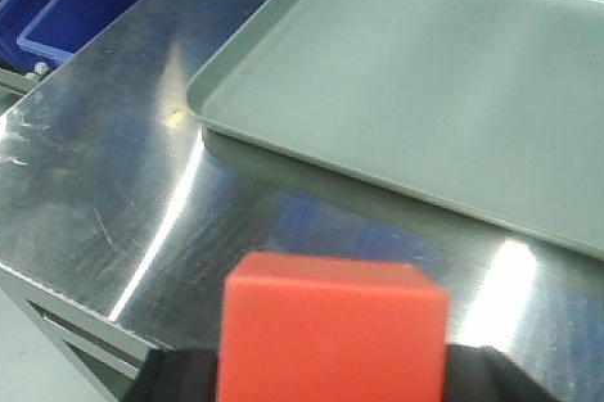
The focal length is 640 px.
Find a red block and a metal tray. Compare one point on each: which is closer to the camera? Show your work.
Red block: pixel (333, 344), depth ≈ 9.3 cm
Metal tray: pixel (541, 100), depth ≈ 39.3 cm
Depths: 9.3 < 39.3
Answer: red block
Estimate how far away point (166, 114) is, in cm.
43.9
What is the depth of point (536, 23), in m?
0.437
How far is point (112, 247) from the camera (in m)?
0.374
